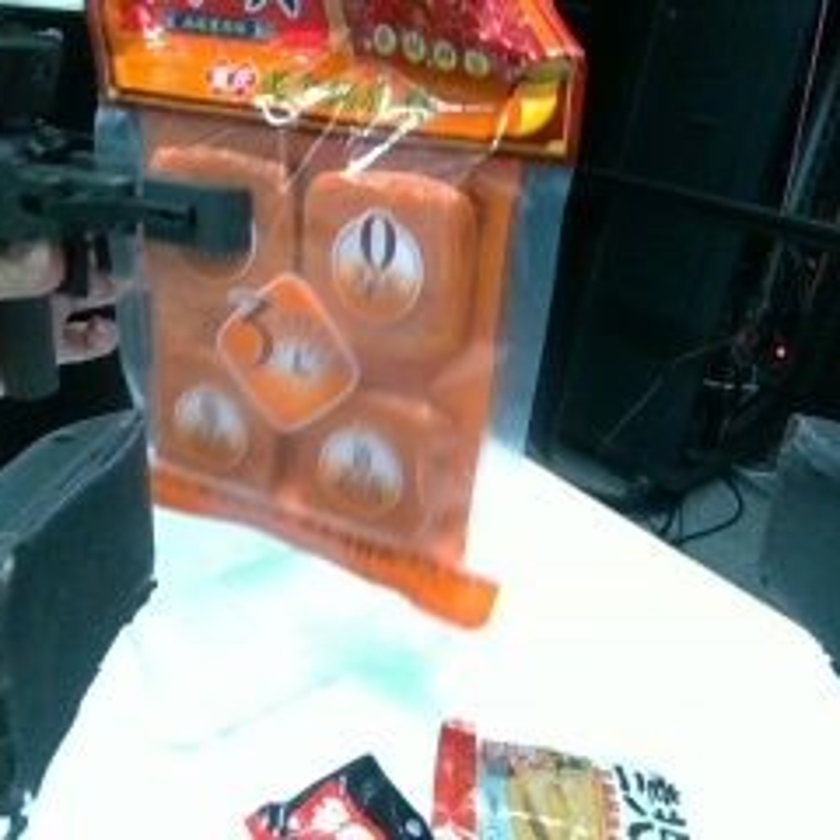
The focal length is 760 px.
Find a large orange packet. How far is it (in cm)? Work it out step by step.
Location: (334, 351)
Edge pixels: (124, 313), (544, 313)
Size in pixels = 544 - 124 = 420 px
Real size ≈ 16.5 cm
Distance = focal length * real size / size in pixels = 760 * 16.5 / 420 = 29.9 cm
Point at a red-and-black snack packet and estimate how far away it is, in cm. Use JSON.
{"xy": [351, 806], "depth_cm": 36.2}
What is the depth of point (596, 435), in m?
1.745
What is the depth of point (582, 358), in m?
1.705
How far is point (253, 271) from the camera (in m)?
0.279
